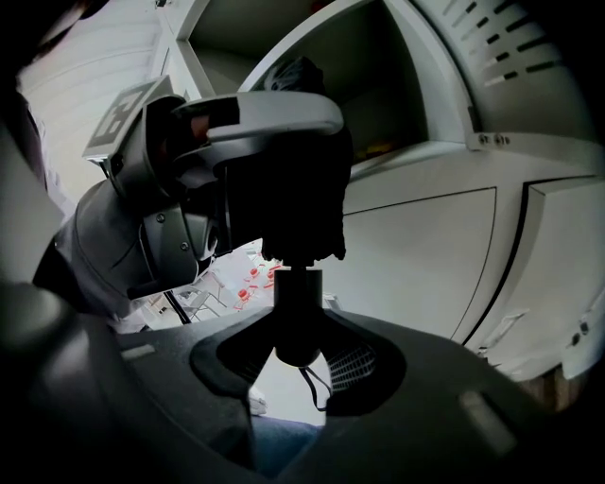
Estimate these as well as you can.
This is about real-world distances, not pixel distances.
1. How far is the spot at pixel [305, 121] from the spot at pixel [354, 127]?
18.0 inches
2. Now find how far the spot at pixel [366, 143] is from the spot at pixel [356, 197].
16.1 inches
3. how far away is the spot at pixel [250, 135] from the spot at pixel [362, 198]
4.2 inches
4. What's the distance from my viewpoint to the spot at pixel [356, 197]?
5.1 inches
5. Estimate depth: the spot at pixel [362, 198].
5.0 inches
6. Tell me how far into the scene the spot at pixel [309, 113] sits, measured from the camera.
2.9 inches
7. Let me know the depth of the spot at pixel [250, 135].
2.9 inches
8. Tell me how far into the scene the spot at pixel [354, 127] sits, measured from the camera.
15.0 inches
